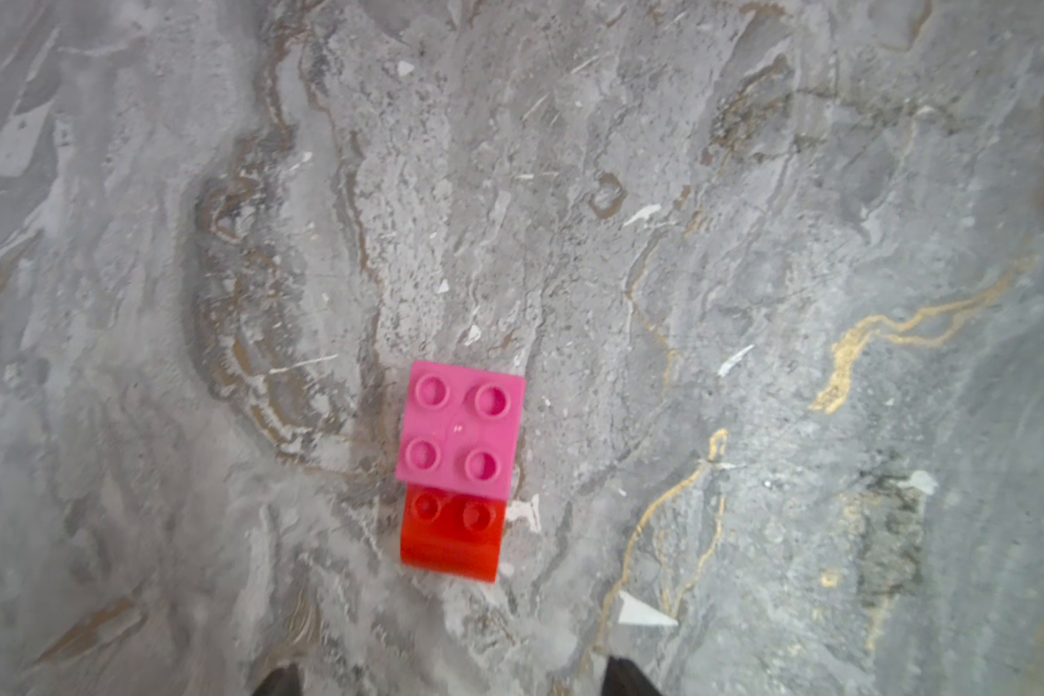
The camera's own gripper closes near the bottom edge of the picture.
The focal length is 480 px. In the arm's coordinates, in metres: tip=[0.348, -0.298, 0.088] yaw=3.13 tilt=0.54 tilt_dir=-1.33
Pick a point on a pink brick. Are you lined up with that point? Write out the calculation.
Pink brick: at (459, 423)
Going straight down, the gripper lands at: (483, 581)
Error right in the picture ≈ -0.003 m
Error up in the picture ≈ 0.049 m
Picture right, in the arm's axes = (cos(yaw), sin(yaw)) = (cos(3.13), sin(3.13)) = (-1.000, 0.012)
Picture up, in the arm's axes = (-sin(yaw), cos(yaw)) = (-0.012, -1.000)
Move = error right · picture right + error up · picture up = -0.003 · (-1.000, 0.012) + 0.049 · (-0.012, -1.000) = (0.002, -0.049) m
Target = tip + move = (0.348, -0.298) + (0.002, -0.049) = (0.350, -0.347) m
Distance to move = √(0.002² + (-0.049)²) = 0.049 m
Lined up (within 0.02 m)? 0.049 ≥ 0.02, so no
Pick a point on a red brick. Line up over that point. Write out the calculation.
Red brick: at (453, 541)
Going straight down, the gripper lands at: (483, 581)
Error right in the picture ≈ -0.006 m
Error up in the picture ≈ 0.017 m
Picture right, in the arm's axes = (cos(yaw), sin(yaw)) = (cos(3.13), sin(3.13)) = (-1.000, 0.012)
Picture up, in the arm's axes = (-sin(yaw), cos(yaw)) = (-0.012, -1.000)
Move = error right · picture right + error up · picture up = -0.006 · (-1.000, 0.012) + 0.017 · (-0.012, -1.000) = (0.006, -0.017) m
Target = tip + move = (0.348, -0.298) + (0.006, -0.017) = (0.354, -0.315) m
Distance to move = √(0.006² + (-0.017)²) = 0.018 m
Lined up before moving (within 0.02 m)? 0.018 < 0.02, so yes
